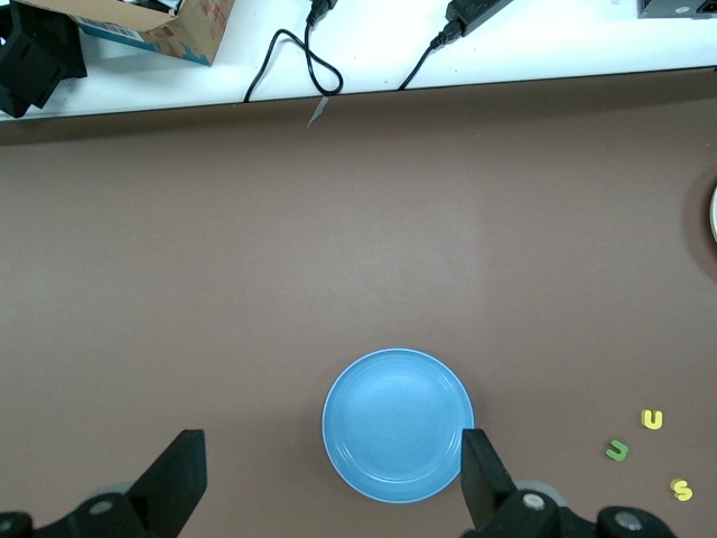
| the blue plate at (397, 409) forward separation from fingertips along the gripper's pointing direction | 40.9 centimetres |
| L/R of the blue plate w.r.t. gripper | right |
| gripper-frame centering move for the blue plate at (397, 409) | 5.7 centimetres to the right / 15.7 centimetres down |
